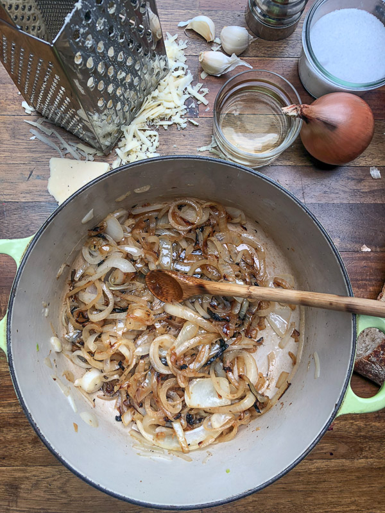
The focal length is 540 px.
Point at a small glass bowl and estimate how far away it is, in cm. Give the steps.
Pixel: (255, 118)
Opposite edges: (246, 165), (264, 70)
Apparent span = sqrt((264 - 246)**2 + (165 - 70)**2) = 97 px
True span ~ 9.0 cm
Depth = focal length * true span / apparent span = 540 * 9.0 / 97 = 50.1 cm
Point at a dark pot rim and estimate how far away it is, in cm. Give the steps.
Pixel: (11, 355)
Opposite edges: (158, 506), (201, 158)
Apparent span = sqrt((201 - 158)**2 + (506 - 158)**2) = 351 px
True span ~ 26.4 cm
Depth = focal length * true span / apparent span = 540 * 26.4 / 351 = 40.6 cm
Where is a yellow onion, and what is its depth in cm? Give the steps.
Pixel: (335, 127)
Opposite edges: (283, 113), (373, 133)
Apparent span = sqrt((373 - 283)**2 + (133 - 113)**2) = 92 px
True span ~ 7.8 cm
Depth = focal length * true span / apparent span = 540 * 7.8 / 92 = 45.8 cm
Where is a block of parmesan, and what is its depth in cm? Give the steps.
Pixel: (72, 176)
Opposite edges: (48, 185), (108, 163)
Apparent span = sqrt((108 - 48)**2 + (185 - 163)**2) = 64 px
True span ~ 5.7 cm
Depth = focal length * true span / apparent span = 540 * 5.7 / 64 = 48.1 cm
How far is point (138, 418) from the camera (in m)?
0.479
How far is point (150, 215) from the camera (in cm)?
49.7
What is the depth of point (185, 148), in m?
0.492
